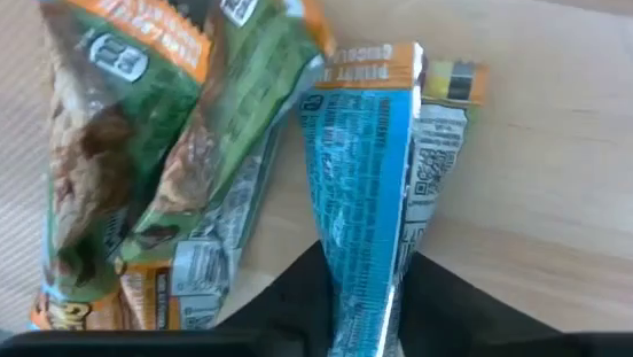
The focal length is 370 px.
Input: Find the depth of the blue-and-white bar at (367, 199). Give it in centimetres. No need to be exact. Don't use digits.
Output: eight centimetres
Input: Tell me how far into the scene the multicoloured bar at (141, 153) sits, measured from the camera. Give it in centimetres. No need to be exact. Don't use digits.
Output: nine centimetres
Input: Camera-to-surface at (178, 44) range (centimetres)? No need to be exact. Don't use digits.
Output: eight centimetres
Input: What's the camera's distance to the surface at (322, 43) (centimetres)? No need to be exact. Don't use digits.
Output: eight centimetres
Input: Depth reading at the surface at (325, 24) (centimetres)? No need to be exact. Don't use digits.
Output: eight centimetres
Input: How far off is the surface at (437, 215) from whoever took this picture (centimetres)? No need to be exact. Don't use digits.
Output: ten centimetres
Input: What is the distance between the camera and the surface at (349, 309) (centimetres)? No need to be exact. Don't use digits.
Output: nine centimetres
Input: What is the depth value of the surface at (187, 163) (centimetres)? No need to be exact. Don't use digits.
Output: nine centimetres
